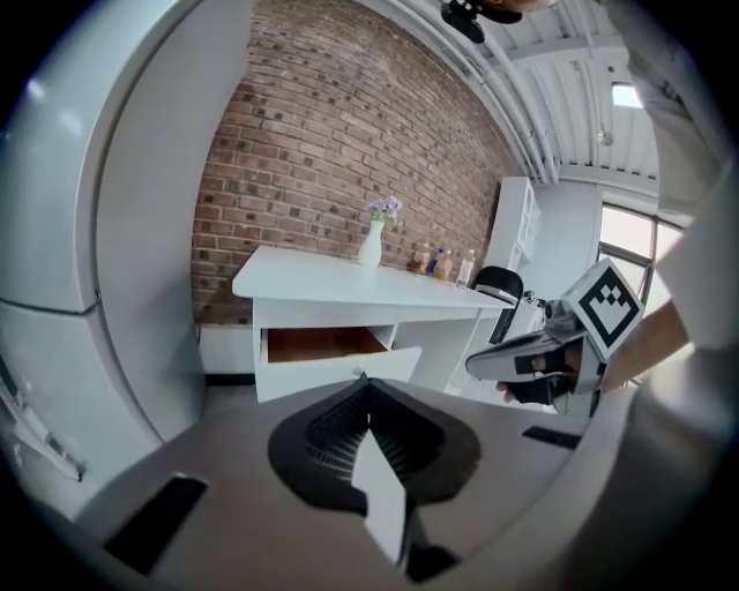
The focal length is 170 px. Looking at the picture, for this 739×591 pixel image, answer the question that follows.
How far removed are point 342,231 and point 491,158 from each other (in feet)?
5.57

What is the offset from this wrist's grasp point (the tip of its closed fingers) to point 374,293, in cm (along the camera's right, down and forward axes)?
(0.2, -5.6, 22.5)

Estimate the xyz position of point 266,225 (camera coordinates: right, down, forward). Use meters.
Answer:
(-0.436, -0.294, 0.648)

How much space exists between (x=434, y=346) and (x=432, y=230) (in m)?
0.77

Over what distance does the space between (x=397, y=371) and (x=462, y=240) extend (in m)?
1.38

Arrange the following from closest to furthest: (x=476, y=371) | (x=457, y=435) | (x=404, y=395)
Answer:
(x=457, y=435)
(x=404, y=395)
(x=476, y=371)

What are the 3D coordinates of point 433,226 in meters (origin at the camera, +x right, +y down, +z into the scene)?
(0.444, -0.472, 1.120)

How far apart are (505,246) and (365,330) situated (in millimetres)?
1614

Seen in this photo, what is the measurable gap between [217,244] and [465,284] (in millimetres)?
1228

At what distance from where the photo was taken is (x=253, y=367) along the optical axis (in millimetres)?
766

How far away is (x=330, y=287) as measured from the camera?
296mm

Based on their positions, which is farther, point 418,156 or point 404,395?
point 418,156

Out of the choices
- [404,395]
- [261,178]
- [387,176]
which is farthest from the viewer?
[387,176]

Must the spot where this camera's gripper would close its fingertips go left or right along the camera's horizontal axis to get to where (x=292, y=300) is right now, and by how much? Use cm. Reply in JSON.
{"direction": "left", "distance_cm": 13.8}

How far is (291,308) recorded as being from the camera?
0.934ft

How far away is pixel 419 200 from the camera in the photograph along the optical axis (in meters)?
0.99

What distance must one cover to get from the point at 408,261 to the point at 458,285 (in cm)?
35.6

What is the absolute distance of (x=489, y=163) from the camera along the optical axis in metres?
1.22

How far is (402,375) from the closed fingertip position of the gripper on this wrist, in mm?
279

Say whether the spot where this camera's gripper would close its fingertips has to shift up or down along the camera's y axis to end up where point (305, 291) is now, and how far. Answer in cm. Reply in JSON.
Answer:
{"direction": "up", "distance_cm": 5.8}

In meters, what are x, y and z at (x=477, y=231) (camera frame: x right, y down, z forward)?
(1.001, -0.590, 1.412)

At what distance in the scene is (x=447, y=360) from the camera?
0.83m

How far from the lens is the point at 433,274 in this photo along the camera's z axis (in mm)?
1132

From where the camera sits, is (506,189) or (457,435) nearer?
(457,435)

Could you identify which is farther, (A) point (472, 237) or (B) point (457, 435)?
(A) point (472, 237)

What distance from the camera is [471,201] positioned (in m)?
1.24

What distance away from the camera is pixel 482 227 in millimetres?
1442
